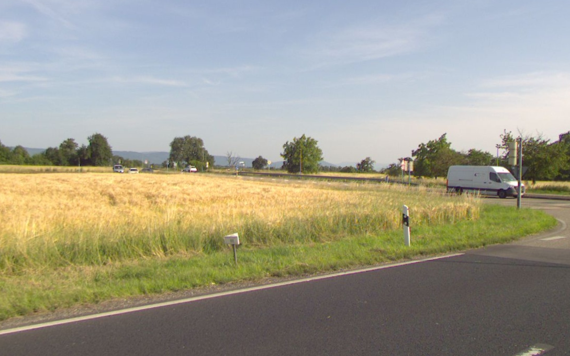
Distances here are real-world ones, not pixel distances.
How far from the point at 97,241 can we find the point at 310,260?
4.06 meters

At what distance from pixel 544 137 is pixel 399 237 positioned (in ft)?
222

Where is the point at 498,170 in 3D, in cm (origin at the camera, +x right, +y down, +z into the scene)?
(1737, -63, 4407)

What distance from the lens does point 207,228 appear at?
39.3 ft

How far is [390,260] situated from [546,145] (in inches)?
2954

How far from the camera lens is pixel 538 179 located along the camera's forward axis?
75678 mm

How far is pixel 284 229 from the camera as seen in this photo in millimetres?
13484

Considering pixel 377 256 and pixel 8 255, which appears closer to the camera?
pixel 8 255

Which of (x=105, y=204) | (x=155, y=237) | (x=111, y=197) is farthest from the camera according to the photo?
(x=111, y=197)

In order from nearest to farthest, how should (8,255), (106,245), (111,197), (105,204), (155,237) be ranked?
(8,255) < (106,245) < (155,237) < (105,204) < (111,197)

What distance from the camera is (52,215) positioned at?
14.8 metres

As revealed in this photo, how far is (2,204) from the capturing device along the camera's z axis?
51.9ft

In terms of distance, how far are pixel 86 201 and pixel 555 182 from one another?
58.1 metres

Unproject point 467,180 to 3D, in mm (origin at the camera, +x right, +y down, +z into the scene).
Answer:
(15783, 214, 46656)

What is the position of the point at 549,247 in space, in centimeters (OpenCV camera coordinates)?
(602, 152, 1238)

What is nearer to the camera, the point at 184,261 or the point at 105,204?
the point at 184,261

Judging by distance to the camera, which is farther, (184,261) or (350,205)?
(350,205)

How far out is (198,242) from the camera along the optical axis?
11.1 metres

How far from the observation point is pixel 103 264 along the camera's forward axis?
931cm

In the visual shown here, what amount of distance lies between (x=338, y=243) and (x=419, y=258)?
8.50ft

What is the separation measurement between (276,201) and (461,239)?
33.6 feet

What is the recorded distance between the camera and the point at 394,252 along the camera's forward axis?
10445 millimetres

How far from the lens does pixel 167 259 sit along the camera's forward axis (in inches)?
373
